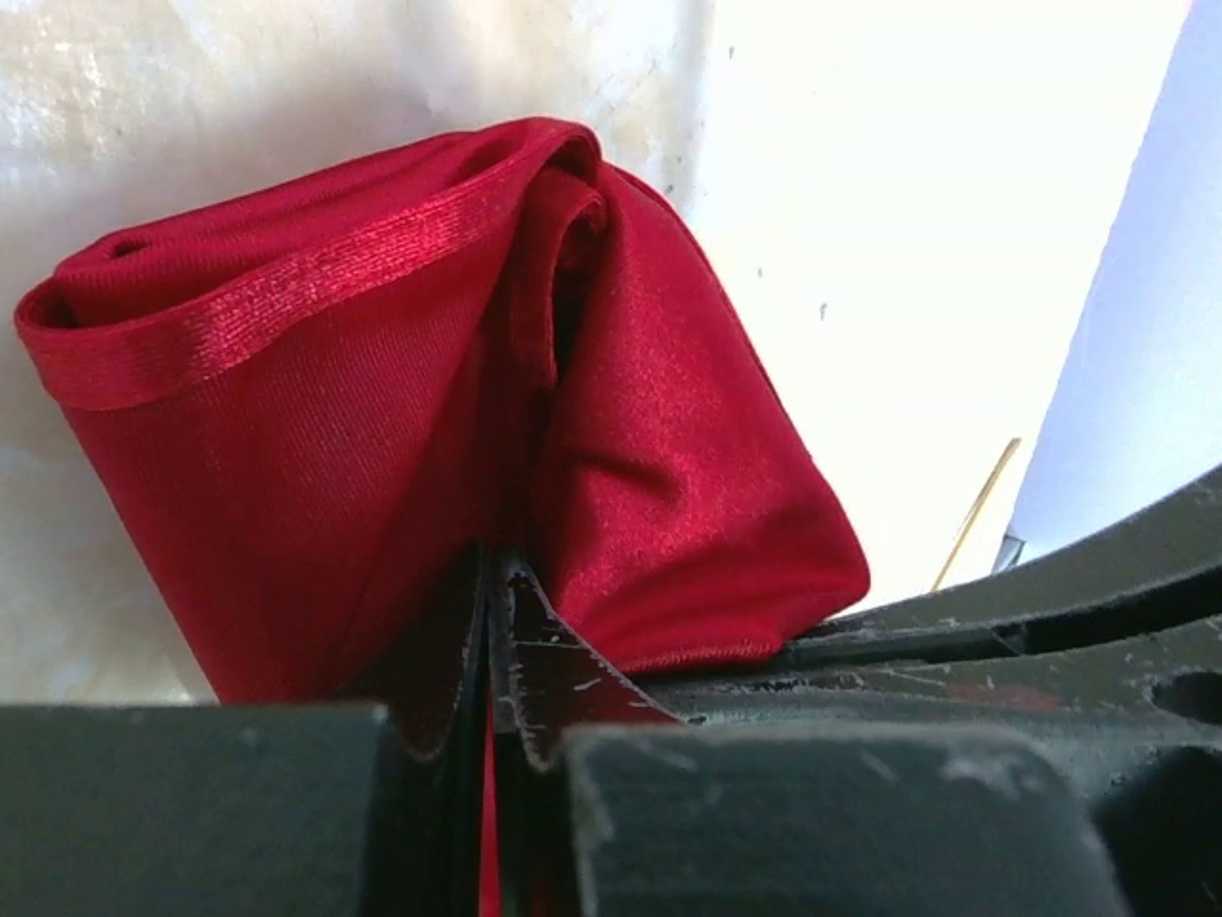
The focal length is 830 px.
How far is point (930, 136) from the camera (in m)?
0.24
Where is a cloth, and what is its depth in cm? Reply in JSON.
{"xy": [401, 358], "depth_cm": 10.2}
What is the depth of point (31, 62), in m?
0.08
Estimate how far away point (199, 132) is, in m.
0.09
